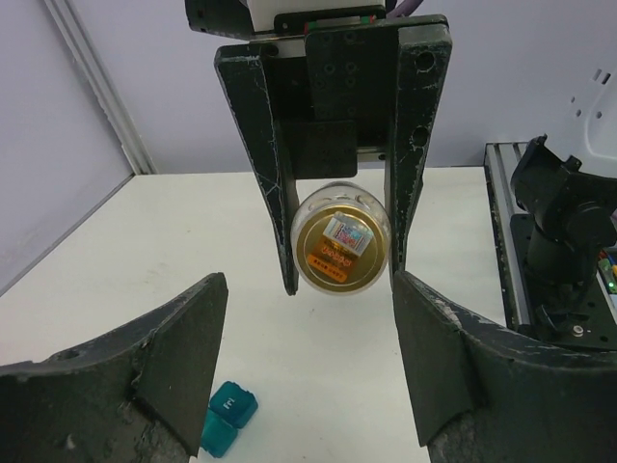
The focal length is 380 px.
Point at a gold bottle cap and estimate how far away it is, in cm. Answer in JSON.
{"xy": [361, 260], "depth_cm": 15.4}
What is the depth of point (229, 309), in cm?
46.2
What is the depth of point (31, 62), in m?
0.644
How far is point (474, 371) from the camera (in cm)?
7.4
